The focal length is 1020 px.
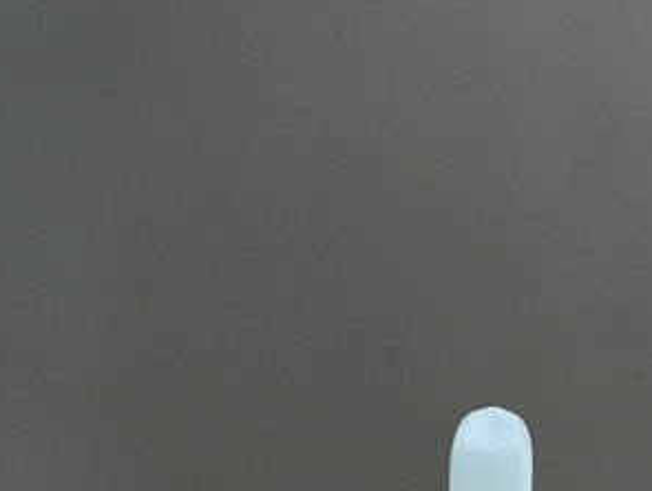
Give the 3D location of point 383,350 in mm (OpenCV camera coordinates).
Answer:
(16, 30, 290)

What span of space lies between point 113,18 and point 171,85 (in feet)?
0.101

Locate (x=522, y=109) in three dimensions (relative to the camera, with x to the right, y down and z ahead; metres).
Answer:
(0.056, -0.039, 0.295)

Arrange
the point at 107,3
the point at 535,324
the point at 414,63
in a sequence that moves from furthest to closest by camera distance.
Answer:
the point at 107,3, the point at 414,63, the point at 535,324

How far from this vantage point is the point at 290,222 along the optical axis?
304 millimetres

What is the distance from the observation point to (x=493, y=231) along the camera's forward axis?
290mm

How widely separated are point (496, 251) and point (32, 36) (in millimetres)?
166

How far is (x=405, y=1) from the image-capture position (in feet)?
1.017

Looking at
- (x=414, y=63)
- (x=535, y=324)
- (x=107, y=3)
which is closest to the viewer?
(x=535, y=324)

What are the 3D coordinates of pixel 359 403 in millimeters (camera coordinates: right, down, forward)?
(9, 45, 288)

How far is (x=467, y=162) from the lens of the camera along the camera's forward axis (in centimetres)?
29.5

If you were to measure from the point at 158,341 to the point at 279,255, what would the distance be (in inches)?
1.77

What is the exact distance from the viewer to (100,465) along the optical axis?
11.90 inches

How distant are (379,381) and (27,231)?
122mm

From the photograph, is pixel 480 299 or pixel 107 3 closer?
pixel 480 299

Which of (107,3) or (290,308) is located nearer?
(290,308)

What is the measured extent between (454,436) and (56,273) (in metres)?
0.133

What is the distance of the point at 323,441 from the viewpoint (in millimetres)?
288

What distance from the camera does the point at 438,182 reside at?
0.972 ft

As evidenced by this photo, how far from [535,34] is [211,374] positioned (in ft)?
0.447

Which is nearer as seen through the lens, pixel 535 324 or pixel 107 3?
pixel 535 324

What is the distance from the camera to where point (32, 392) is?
0.312 metres

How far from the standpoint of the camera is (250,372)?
0.297 m
